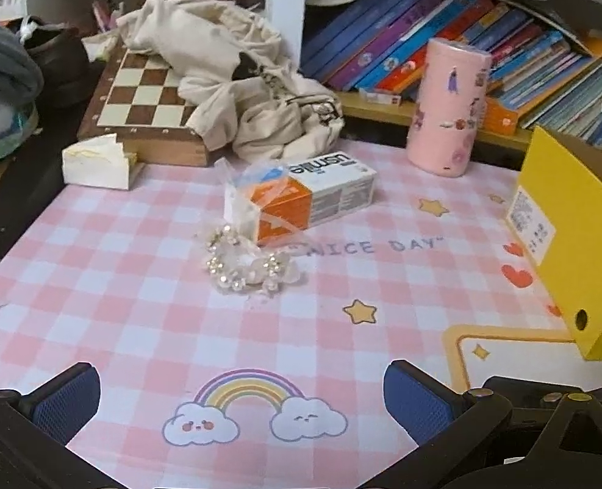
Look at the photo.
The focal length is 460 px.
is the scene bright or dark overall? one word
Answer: Bright
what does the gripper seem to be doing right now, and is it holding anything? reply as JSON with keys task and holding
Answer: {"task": "reaching over a tabletop, possibly to pick something up", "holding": null}
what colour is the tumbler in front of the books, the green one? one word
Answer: Pink
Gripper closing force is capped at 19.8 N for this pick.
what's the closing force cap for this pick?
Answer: The closing force is capped at 19.8 N.
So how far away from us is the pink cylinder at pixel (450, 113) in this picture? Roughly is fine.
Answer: 52 cm
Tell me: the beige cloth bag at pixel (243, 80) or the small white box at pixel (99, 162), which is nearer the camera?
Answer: The small white box
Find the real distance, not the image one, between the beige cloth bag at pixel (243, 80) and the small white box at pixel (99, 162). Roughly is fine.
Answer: 19 cm
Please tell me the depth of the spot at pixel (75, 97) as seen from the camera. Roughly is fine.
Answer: 48 cm
